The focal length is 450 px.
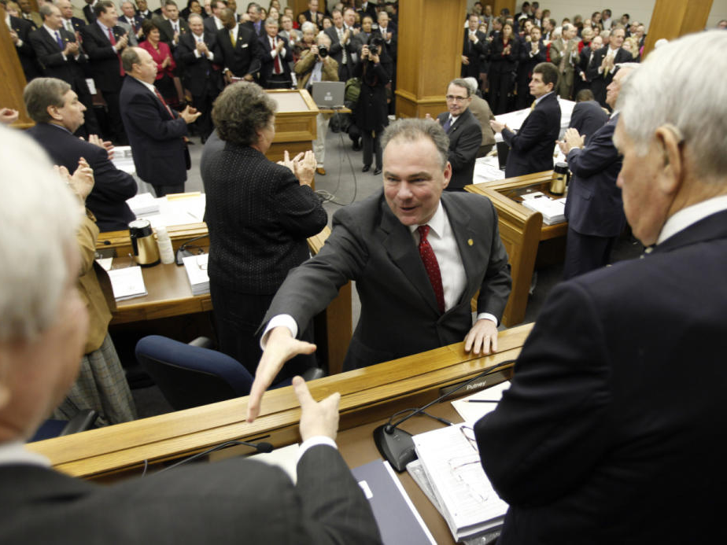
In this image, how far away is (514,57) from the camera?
887 cm

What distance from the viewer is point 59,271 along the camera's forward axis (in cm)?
42

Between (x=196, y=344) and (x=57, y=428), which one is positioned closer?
(x=57, y=428)

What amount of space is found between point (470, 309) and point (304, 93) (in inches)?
157

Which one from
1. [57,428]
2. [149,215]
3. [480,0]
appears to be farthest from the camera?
[480,0]

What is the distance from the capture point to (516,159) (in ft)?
13.1

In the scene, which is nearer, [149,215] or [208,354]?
[208,354]

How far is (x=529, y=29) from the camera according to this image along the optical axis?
9.39m

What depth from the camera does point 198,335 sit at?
2.98 meters

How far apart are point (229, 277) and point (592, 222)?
7.91 feet

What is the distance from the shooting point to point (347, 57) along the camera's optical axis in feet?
23.7

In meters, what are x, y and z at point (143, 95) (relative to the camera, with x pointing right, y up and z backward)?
(-1.69, 1.36, -3.45)

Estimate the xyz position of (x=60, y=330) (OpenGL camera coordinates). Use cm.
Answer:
(-31, -6, -45)

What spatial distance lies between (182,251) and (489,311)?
1836 millimetres

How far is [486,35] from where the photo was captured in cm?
973

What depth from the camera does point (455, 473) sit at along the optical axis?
1115mm

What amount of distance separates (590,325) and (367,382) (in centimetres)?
84

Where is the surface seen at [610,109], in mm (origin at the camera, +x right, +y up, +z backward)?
(2579, 1696, -4614)

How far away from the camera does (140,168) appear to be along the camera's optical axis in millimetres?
3792

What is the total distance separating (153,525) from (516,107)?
34.1 feet

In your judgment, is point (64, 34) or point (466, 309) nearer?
point (466, 309)

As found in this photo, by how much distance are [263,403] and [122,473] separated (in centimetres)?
37

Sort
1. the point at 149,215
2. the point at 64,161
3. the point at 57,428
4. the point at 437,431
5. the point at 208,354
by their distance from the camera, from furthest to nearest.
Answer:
1. the point at 149,215
2. the point at 64,161
3. the point at 57,428
4. the point at 208,354
5. the point at 437,431
